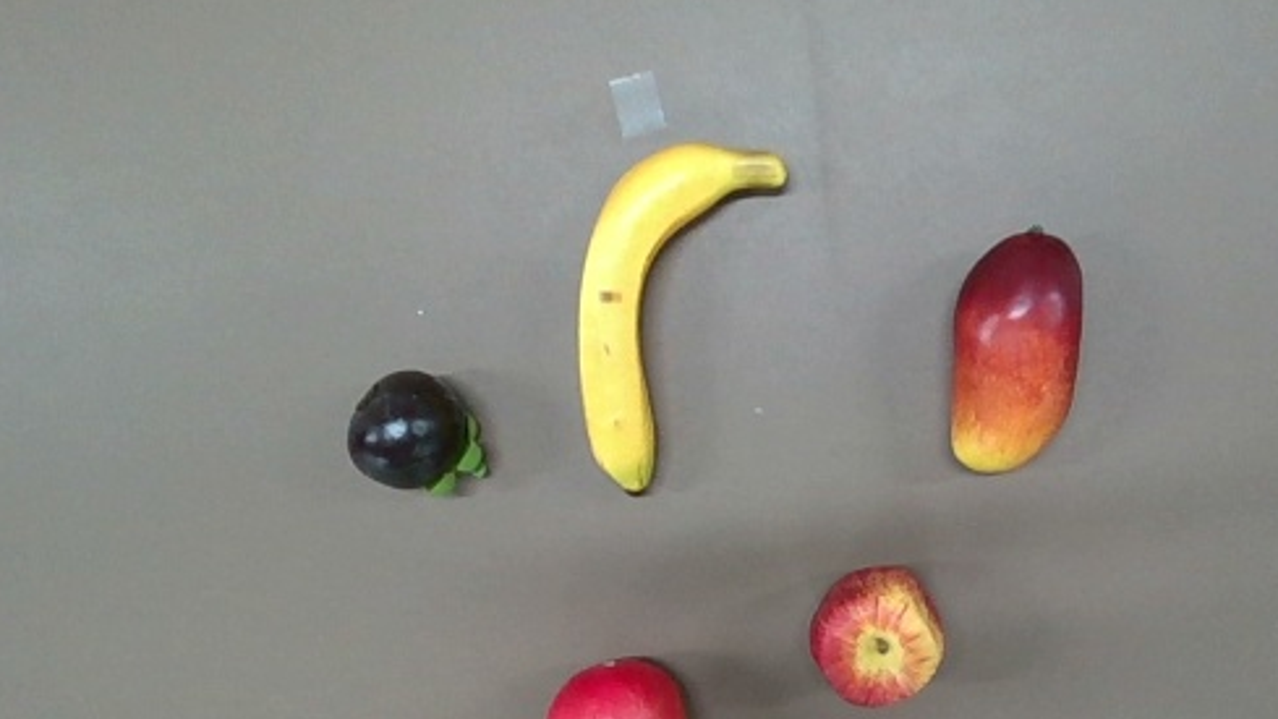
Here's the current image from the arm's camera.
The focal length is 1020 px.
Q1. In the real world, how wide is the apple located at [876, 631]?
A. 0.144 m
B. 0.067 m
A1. B

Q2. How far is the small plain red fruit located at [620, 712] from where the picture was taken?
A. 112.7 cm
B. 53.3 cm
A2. B

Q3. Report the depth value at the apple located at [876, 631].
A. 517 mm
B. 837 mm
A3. A

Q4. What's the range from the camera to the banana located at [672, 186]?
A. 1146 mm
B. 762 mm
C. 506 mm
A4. C

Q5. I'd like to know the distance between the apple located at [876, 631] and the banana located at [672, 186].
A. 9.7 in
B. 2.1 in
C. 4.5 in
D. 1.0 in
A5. A

